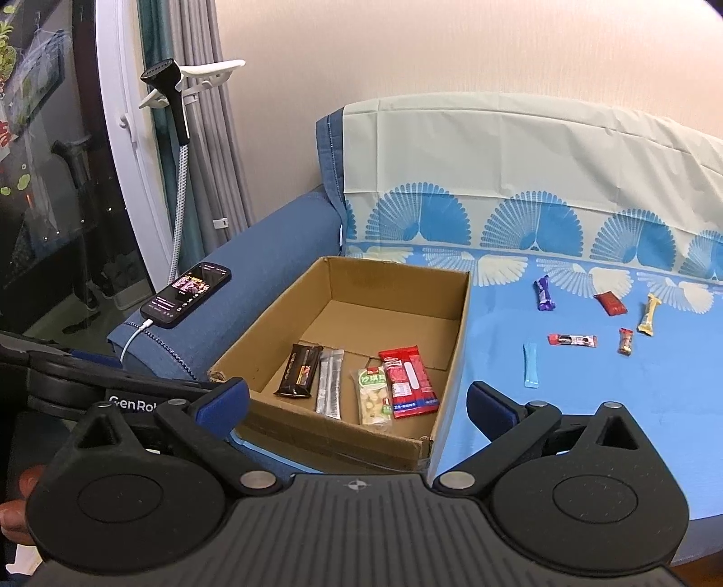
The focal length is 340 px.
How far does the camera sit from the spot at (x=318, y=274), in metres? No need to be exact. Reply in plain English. The z-distance from the camera to the spot at (x=318, y=274) is 0.61 m.
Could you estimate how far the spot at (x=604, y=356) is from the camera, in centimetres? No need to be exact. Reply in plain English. The distance between the lens and the spot at (x=604, y=356) is 48 cm.
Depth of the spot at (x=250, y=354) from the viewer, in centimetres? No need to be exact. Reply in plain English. Along the camera's viewing axis, the spot at (x=250, y=354) is 46 cm out.
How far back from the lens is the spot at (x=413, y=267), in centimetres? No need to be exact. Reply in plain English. The estimated depth of the spot at (x=413, y=267) from the camera is 57 cm.
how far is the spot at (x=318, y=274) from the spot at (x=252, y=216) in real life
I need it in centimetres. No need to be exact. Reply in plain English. Straight-line distance, the spot at (x=252, y=216) to the spot at (x=318, y=274): 74 cm.
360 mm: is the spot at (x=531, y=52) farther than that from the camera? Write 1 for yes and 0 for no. 1
